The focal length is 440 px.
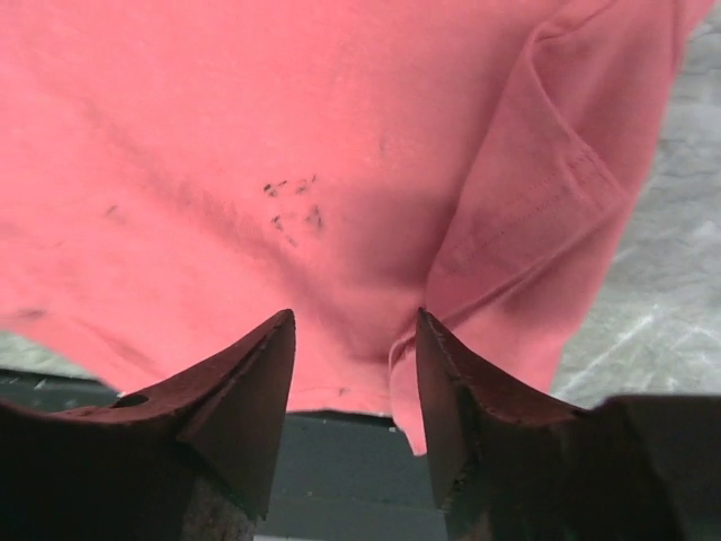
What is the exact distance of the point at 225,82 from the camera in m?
0.149

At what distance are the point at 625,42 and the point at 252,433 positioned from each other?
15.6 centimetres

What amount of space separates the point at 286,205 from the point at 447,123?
0.068 m

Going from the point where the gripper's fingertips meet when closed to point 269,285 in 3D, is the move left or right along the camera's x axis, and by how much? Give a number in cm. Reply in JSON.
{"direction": "left", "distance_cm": 3.8}

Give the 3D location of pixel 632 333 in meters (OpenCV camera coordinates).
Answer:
(0.124, 0.030, 0.206)

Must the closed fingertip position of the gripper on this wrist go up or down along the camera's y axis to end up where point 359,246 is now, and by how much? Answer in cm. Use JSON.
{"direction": "up", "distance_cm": 2.7}

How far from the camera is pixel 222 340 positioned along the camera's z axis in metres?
0.209

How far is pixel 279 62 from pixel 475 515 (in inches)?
5.50

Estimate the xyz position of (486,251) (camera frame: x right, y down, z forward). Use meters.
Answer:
(0.044, -0.006, 0.167)

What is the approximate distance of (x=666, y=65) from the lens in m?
0.137

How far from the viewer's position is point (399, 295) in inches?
7.69

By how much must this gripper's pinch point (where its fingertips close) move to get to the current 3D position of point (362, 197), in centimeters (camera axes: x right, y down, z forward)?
(0.3, -4.6, 2.2)

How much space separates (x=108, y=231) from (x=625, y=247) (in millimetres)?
213

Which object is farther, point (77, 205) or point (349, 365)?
point (349, 365)

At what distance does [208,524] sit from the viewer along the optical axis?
3.04 inches

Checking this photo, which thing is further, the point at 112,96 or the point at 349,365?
the point at 349,365

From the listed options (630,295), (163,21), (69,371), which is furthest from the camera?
(69,371)

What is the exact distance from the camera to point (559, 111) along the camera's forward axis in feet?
0.478

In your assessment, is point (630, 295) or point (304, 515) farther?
point (304, 515)

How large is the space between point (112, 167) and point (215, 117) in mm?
46

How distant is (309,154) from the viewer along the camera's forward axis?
162 mm

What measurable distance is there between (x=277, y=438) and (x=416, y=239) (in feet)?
0.308

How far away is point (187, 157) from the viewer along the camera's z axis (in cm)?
16.3

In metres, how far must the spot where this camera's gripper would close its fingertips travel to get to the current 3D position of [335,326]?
0.057

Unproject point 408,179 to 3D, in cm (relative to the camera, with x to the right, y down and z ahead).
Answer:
(1.5, -3.3, 16.7)

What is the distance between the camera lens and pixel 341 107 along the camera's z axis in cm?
15.4

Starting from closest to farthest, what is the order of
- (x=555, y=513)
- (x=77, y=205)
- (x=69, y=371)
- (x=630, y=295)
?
(x=555, y=513), (x=77, y=205), (x=630, y=295), (x=69, y=371)
